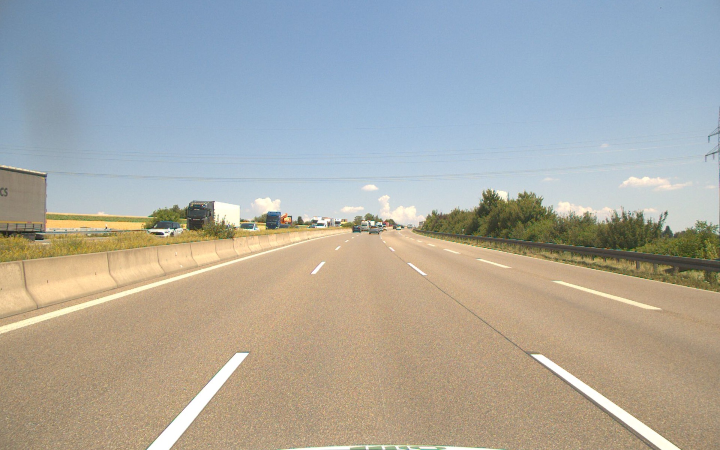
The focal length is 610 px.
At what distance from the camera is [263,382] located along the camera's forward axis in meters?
5.99

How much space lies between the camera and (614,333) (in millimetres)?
9241

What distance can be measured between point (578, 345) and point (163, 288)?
9955 mm

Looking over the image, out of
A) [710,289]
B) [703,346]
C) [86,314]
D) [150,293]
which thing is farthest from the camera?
[710,289]

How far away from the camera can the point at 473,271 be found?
21.8 metres

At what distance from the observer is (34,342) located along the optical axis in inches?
306

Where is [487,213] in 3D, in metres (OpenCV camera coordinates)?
(15.20, -0.92, 75.67)

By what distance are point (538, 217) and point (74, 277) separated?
45883 millimetres

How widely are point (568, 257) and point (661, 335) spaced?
22126 millimetres

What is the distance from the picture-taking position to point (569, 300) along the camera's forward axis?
43.7 ft

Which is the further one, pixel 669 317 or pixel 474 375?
pixel 669 317

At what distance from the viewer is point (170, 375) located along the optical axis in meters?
6.21

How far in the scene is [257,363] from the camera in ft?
22.2

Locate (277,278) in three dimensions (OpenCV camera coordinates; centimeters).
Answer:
(-258, 159, 1770)

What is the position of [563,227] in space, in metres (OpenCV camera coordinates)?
(13.74, 0.38, 42.11)

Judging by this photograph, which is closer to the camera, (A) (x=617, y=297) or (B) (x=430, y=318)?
(B) (x=430, y=318)

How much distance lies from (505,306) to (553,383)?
6042mm

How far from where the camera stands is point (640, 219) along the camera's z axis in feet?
108

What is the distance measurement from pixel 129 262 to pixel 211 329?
7.19 meters

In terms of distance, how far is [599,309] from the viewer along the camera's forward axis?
1202cm

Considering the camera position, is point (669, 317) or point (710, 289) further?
point (710, 289)

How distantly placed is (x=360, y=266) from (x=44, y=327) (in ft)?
48.8

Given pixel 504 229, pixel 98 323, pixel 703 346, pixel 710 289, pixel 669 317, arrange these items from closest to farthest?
pixel 703 346
pixel 98 323
pixel 669 317
pixel 710 289
pixel 504 229
